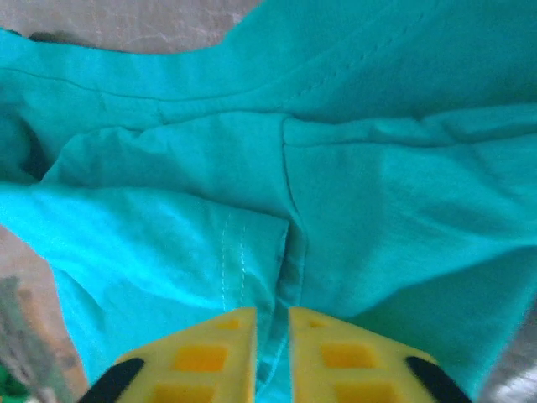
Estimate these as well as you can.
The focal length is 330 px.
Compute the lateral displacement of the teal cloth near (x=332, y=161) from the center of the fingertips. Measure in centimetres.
1.5 right
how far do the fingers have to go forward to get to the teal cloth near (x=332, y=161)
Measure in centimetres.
1.3
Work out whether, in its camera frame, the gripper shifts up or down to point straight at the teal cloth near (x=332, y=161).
up
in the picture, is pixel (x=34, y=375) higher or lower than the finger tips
lower
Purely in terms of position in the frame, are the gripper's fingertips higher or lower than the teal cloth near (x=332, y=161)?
lower
